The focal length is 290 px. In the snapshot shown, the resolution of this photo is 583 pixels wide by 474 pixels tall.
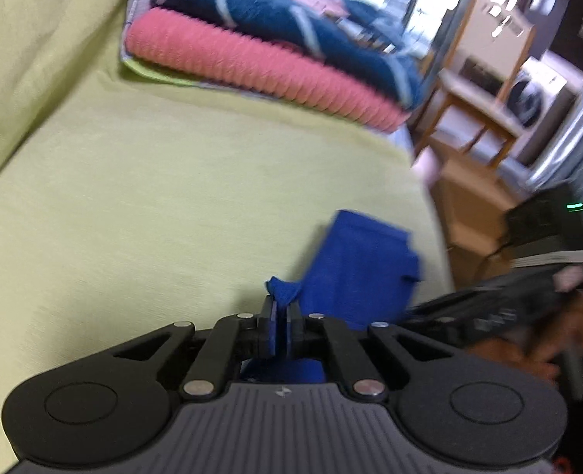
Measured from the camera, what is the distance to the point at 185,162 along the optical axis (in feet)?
0.90

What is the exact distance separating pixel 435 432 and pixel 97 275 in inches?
8.84

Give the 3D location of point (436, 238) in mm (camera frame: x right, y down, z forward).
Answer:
(165, 2, 301)

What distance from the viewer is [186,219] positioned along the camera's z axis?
231mm

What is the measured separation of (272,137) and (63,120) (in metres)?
0.31

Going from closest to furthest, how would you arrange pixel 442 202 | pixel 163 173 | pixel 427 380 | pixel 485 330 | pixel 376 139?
pixel 427 380 → pixel 485 330 → pixel 163 173 → pixel 376 139 → pixel 442 202

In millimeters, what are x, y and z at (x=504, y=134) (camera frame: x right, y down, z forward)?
(915, -437, 938)

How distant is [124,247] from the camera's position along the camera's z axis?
0.20 metres

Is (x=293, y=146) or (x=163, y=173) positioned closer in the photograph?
(x=163, y=173)

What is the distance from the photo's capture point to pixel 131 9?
0.30 meters

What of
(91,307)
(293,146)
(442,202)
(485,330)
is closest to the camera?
(485,330)

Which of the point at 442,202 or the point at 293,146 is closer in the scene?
the point at 293,146

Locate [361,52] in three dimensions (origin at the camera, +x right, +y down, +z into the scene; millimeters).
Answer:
(103, -269, 354)

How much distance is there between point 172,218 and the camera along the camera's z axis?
22.8cm

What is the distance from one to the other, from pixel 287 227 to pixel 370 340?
6.58 inches

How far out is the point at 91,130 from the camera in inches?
11.32

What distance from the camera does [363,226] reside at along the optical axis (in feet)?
0.72

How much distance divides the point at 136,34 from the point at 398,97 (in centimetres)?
43.5

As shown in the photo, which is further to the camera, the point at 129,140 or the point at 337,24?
the point at 337,24

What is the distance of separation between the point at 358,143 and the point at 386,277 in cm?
23.8

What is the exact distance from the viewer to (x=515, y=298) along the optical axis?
110mm

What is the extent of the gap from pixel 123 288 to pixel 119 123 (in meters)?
0.24

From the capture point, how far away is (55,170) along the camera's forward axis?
0.24 m
